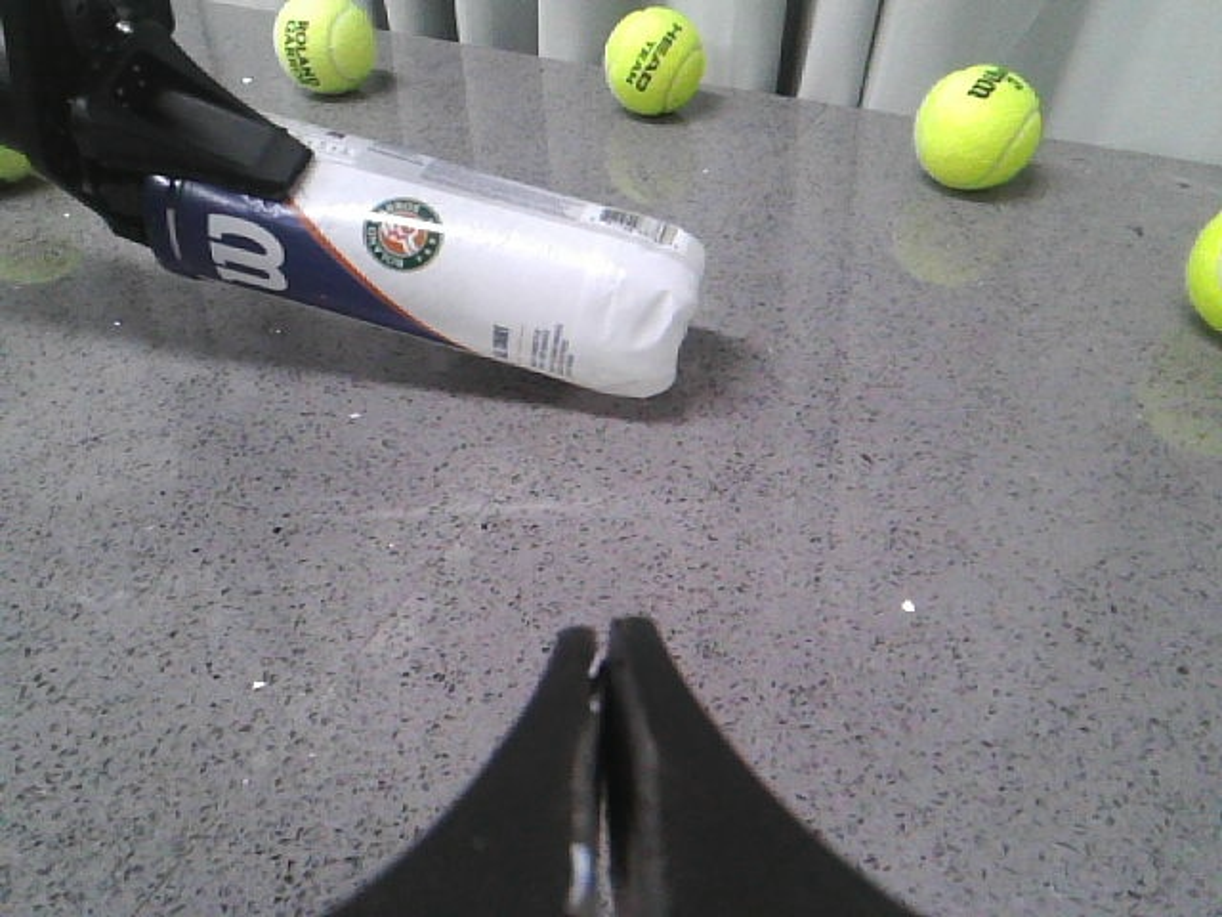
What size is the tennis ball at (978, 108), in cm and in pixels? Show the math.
Physical span: about 6.4 cm
Opposite edges: (978, 65), (978, 188)
Span in the image = 188 - 65 = 123 px
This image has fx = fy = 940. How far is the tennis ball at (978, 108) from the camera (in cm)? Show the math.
Depth = focal length * physical span / span in the image = 940 * 6.4 / 123 = 48.9 cm
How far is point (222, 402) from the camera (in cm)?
39.9
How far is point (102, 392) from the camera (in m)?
0.405
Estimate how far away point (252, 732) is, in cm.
27.9
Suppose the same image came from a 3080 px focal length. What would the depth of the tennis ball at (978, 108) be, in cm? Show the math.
Depth = focal length * physical span / span in the image = 3080 * 6.4 / 123 = 160.3 cm
